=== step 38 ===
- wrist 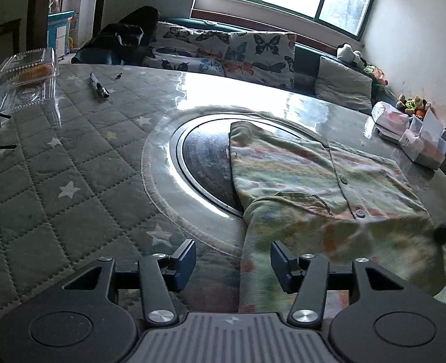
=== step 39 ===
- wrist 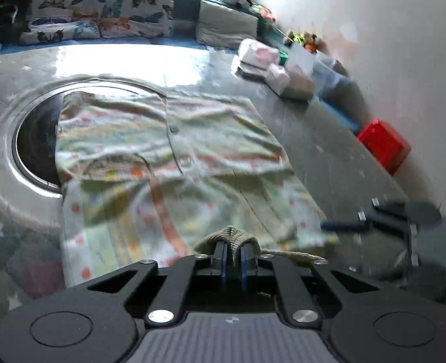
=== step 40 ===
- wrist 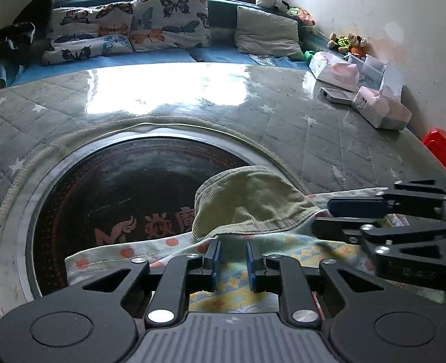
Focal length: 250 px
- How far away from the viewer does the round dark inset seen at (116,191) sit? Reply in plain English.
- Approximately 20.5 cm.
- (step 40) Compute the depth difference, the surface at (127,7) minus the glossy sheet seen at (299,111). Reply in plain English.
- Close to 87.8 cm.
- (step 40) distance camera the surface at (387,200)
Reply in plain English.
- Close to 17.3 cm.
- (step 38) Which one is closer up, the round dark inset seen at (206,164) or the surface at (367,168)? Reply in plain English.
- Going with the round dark inset seen at (206,164).
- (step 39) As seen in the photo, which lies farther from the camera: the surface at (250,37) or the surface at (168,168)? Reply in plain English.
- The surface at (250,37).
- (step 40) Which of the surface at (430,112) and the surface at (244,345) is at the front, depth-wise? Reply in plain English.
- The surface at (244,345) sits closer.
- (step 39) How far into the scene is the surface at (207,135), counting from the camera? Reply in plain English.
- Maybe 35.3 cm.
